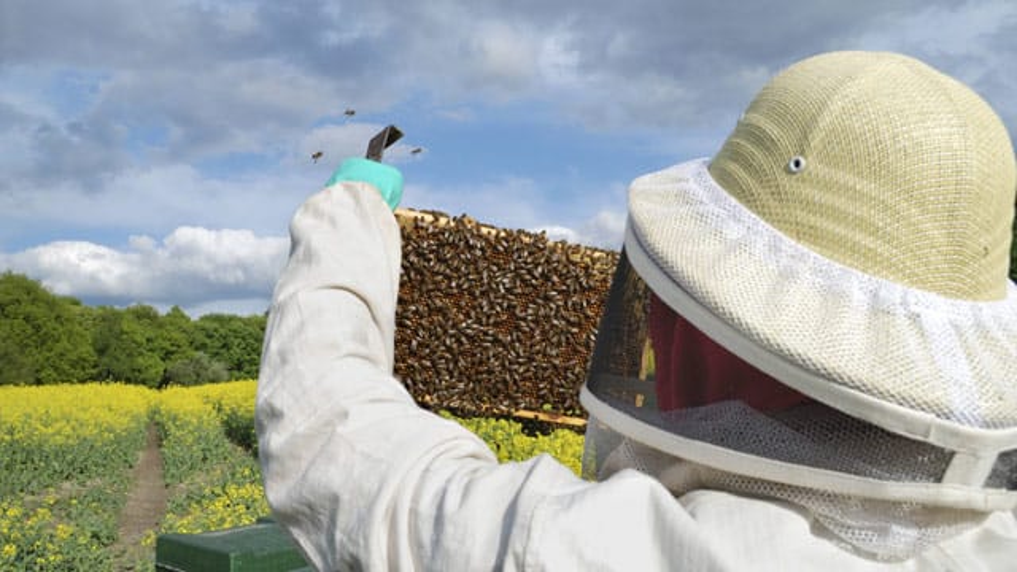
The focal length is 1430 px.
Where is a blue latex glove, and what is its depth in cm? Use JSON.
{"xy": [372, 177], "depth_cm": 184.2}
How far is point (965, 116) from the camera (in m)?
1.695
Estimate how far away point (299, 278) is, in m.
1.739
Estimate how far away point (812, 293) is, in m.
1.649
